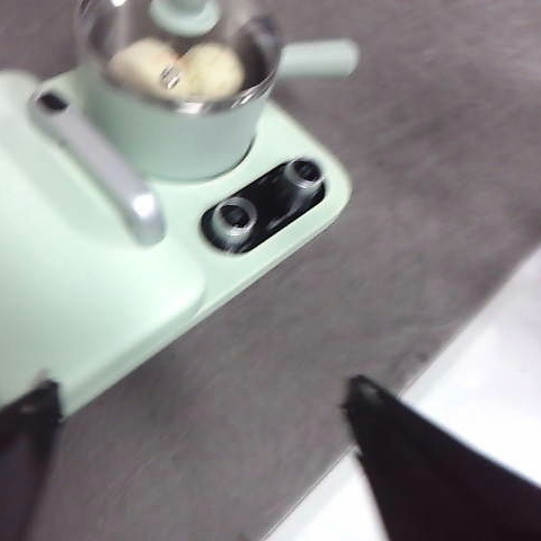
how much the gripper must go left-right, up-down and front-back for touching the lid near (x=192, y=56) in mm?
left 10 mm / up 87 mm / forward 311 mm
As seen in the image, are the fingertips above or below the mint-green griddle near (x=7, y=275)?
below
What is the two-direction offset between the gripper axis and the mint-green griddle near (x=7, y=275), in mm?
left 129 mm / down 49 mm
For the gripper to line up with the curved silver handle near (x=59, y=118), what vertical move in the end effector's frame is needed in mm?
up 45 mm
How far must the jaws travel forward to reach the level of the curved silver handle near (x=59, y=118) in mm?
266 mm
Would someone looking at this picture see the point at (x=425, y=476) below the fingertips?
yes
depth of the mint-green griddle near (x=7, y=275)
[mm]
334 mm
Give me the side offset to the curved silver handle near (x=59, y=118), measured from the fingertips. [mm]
left 102 mm
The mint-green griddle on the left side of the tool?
yes
